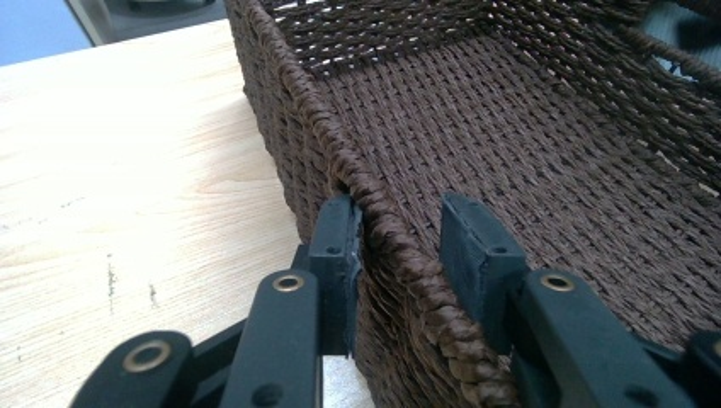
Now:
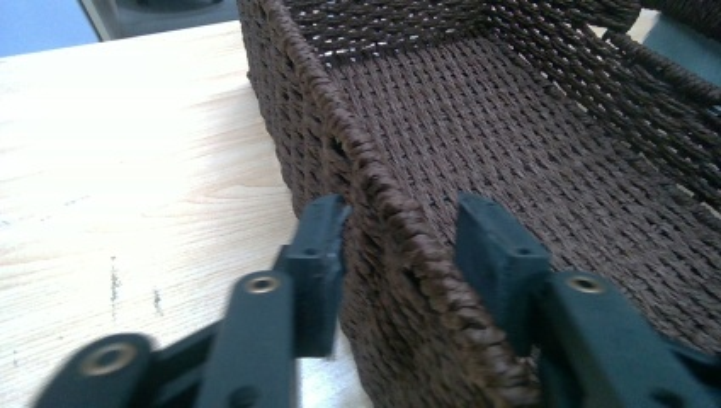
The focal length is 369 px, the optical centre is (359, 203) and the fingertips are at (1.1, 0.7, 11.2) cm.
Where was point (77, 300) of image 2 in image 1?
[76, 296]
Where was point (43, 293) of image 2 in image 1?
[43, 291]
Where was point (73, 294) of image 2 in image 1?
[72, 292]
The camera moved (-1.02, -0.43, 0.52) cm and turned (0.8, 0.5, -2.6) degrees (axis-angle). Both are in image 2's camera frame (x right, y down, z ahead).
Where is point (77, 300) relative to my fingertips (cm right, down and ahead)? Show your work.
Same point in image 1: (76, 296)
Lens distortion: small
With the camera's turn undone = (76, 296) rotated by (-0.8, -0.5, 2.6) degrees = (66, 289)
Parallax in x = 66 − 77 = -11 px
Pixels from centre = 66 − 359 = -293 px
Depth = (focal length × move right − pixels from centre × move ahead) / parallax = (369 × (-1.02) − (-293) × 0.52) / (-11) = (-376.38 − (-152.36)) / (-11) = -224.02 / (-11) = 20.4 cm
Right of the camera ≈ -15.8 cm
Down from the camera ≈ 5.4 cm
From the fingertips = (right, down, depth) − fingertips = (-15.8, 5.4, 20.4) − (1.1, 0.7, 11.2) = (-16.9, 4.7, 9.2) cm
Would the fingertips close on that exact spot? no
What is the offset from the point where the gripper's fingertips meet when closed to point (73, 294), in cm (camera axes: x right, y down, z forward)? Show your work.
Same point in image 1: (72, 292)
Lens distortion: small
With the camera's turn undone = (72, 292) rotated by (-0.8, -0.5, 2.6) degrees = (62, 285)
Parallax in x = 62 − 73 = -11 px
Pixels from centre = 62 − 359 = -297 px
Depth = (focal length × move right − pixels from centre × move ahead) / parallax = (369 × (-1.02) − (-297) × 0.52) / (-11) = (-376.38 − (-154.44)) / (-11) = -221.94 / (-11) = 20.2 cm
Right of the camera ≈ -15.8 cm
Down from the camera ≈ 5.1 cm
From the fingertips = (right, down, depth) − fingertips = (-15.8, 5.1, 20.2) − (1.1, 0.7, 11.2) = (-16.9, 4.4, 9.0) cm
Would the fingertips close on that exact spot? no
